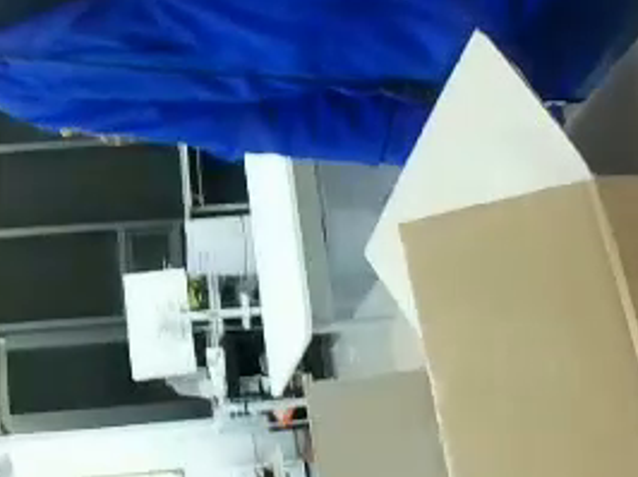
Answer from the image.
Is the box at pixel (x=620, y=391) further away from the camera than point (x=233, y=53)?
nope
